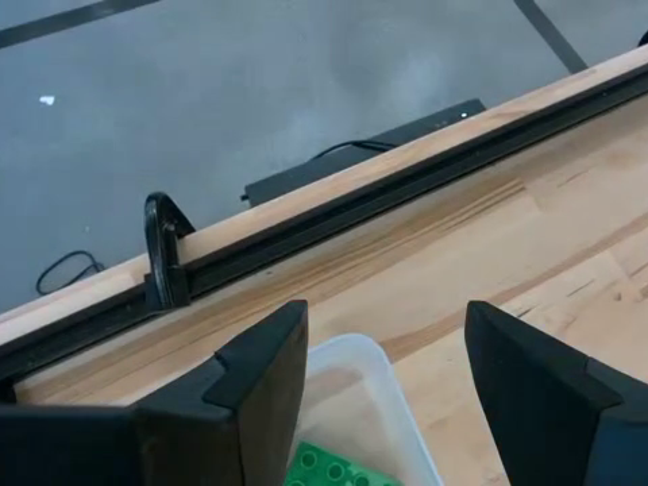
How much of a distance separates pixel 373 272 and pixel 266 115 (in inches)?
48.56

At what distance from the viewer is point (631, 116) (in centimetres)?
35.1

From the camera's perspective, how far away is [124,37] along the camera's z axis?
1558mm

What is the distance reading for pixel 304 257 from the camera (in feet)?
1.017

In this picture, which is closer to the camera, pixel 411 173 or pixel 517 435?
pixel 517 435

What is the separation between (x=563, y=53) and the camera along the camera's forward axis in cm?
151.1

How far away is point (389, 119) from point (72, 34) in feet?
3.723

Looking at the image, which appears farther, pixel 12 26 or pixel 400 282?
pixel 12 26

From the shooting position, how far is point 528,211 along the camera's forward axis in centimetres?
32.2

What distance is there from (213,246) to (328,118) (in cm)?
121.1

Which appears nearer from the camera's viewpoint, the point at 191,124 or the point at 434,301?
the point at 434,301

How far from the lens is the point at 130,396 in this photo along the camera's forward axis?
0.914ft

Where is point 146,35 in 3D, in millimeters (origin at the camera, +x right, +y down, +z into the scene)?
(-615, -721, 1561)

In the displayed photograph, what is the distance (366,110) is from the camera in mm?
1441

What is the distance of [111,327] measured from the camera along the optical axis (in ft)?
0.917

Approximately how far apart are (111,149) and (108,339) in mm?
1280

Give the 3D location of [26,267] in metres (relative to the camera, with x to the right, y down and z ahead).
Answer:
(-0.831, 0.070, 1.272)
